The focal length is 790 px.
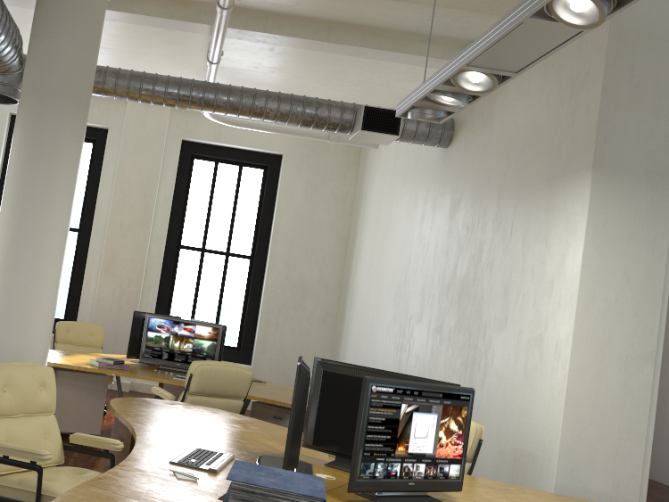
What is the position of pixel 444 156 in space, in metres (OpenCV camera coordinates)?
(1.10, -0.98, 8.69)

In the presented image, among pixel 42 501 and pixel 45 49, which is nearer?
pixel 42 501

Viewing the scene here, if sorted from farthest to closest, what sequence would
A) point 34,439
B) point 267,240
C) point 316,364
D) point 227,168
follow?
point 227,168 > point 267,240 > point 316,364 > point 34,439

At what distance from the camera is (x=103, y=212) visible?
1171cm

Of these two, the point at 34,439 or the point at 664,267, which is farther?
the point at 664,267

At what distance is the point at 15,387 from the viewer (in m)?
3.89

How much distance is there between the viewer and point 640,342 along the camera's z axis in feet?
18.8

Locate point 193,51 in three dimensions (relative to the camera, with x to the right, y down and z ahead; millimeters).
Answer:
(-1655, -2389, 9307)

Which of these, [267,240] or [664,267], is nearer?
[664,267]

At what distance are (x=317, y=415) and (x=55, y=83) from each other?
289 centimetres

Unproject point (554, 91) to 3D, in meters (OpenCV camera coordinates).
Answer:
(1.59, -1.20, 6.45)

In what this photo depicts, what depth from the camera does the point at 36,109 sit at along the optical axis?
5256mm

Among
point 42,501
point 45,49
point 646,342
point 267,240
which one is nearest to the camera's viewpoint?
point 42,501

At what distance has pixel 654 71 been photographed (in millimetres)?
5849

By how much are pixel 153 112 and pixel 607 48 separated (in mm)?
7448

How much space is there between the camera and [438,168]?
8817 mm

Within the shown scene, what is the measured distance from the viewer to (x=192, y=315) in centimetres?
1222

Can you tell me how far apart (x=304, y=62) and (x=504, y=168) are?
10.6 ft

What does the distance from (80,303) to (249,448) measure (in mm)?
7899

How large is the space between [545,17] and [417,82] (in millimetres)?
6252

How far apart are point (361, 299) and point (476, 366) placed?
4177 millimetres

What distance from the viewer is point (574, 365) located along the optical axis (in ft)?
18.4

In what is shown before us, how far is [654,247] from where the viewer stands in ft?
18.9
